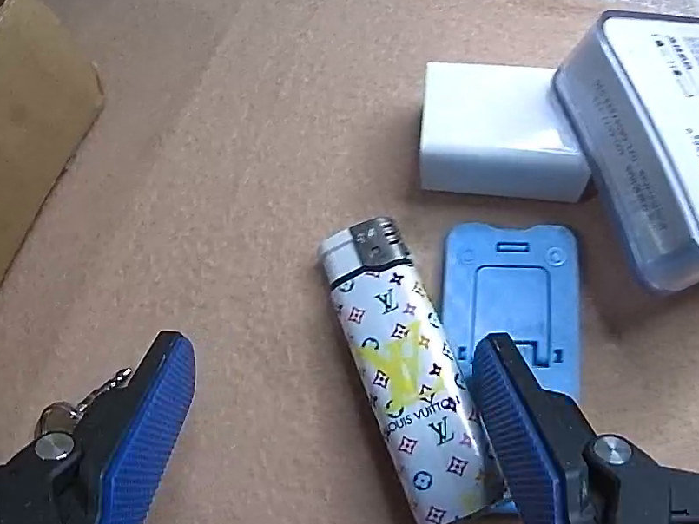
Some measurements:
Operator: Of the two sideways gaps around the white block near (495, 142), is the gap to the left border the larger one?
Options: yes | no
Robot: yes
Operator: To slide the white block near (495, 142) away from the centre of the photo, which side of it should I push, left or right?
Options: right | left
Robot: left
